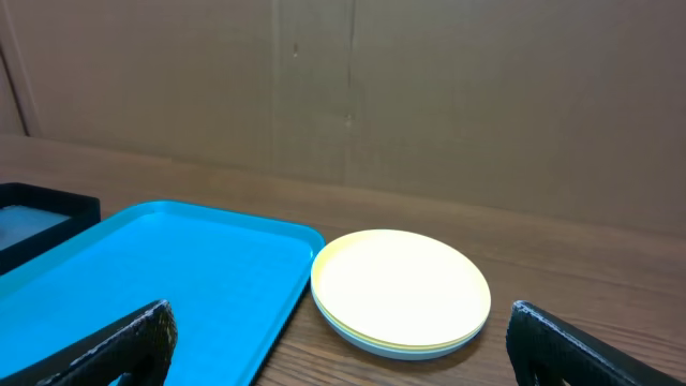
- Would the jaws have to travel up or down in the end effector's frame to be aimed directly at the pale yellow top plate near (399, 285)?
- down
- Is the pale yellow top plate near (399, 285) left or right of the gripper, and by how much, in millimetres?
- 64 mm right
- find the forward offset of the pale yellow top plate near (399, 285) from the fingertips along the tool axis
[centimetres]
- 23.7 cm
